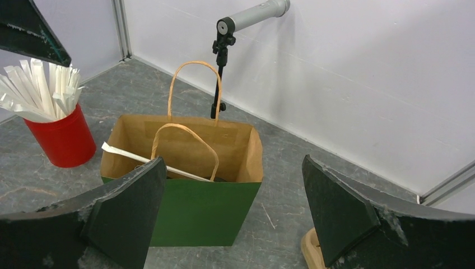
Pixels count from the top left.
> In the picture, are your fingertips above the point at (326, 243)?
Yes
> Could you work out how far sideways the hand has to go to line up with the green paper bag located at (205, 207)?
Left by 4.6 cm
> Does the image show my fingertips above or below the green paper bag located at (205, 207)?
Above
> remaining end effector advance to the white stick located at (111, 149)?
10.7 cm
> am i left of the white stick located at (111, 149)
No
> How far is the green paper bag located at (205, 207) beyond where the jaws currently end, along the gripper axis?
6.9 cm
